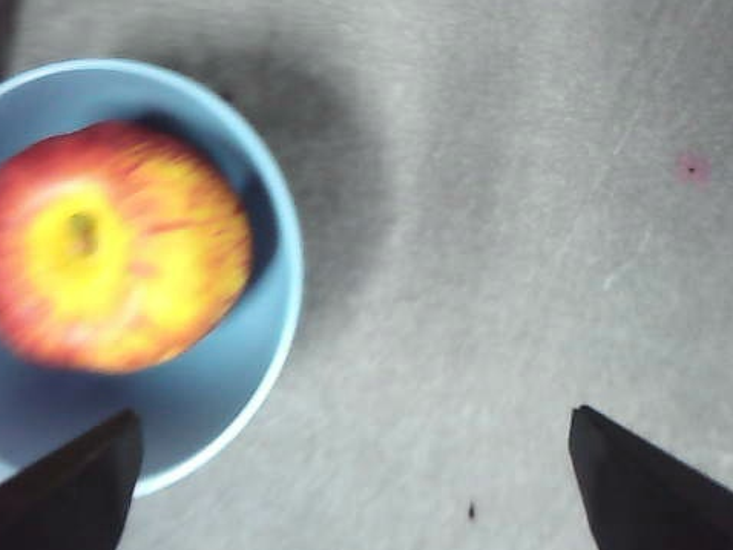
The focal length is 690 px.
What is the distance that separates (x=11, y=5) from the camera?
0.830ft

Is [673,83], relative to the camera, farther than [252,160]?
Yes

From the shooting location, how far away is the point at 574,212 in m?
0.230

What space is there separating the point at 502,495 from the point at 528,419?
0.088ft

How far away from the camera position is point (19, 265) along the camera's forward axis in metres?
0.183

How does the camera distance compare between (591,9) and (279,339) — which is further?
(591,9)

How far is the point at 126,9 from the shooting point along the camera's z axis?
0.248m

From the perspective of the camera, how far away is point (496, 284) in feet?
0.763

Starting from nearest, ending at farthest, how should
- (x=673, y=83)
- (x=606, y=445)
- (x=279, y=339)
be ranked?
1. (x=606, y=445)
2. (x=279, y=339)
3. (x=673, y=83)

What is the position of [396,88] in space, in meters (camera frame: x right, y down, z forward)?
(0.010, -0.064, 0.237)

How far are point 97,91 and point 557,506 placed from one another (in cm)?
19.4

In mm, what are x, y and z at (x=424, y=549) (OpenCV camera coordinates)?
(19, 92, 235)

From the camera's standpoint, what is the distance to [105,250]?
18.3 centimetres

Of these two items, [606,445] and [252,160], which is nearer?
[606,445]

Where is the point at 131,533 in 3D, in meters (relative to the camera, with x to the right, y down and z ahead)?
(-0.083, 0.092, 0.246)

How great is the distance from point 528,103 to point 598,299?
6.9 centimetres

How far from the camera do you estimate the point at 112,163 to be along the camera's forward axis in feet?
0.598

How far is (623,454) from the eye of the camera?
10.2cm

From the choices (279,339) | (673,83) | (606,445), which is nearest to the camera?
(606,445)

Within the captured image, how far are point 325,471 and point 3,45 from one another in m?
0.194

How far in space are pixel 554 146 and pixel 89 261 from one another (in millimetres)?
149

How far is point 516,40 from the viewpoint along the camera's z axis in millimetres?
233

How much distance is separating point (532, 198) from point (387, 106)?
0.192 feet
